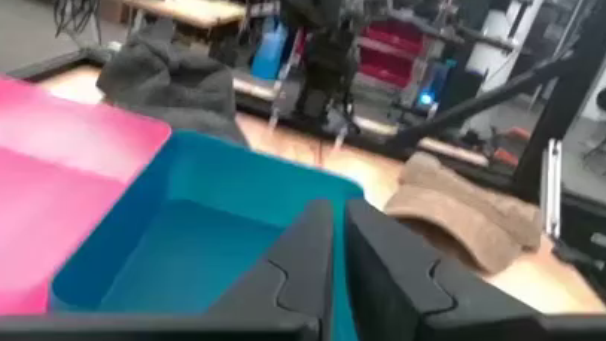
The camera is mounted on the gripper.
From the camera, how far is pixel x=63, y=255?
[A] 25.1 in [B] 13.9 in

[B] 13.9 in

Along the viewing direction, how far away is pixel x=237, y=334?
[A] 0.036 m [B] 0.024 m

[A] 0.036 m

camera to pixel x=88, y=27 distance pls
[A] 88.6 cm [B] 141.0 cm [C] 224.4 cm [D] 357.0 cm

[C] 224.4 cm

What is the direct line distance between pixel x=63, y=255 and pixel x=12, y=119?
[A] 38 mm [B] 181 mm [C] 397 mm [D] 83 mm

[B] 181 mm

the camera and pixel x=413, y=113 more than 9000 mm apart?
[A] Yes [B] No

[B] No

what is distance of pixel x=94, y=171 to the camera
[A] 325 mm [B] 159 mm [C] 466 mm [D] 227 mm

[C] 466 mm

